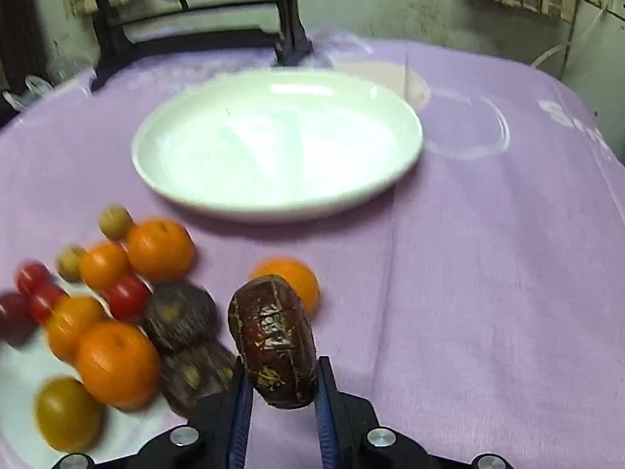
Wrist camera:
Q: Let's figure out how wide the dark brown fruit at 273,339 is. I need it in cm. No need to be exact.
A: 2 cm
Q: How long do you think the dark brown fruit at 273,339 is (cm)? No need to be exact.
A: 4 cm
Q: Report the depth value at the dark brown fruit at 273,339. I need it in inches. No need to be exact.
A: 4 in
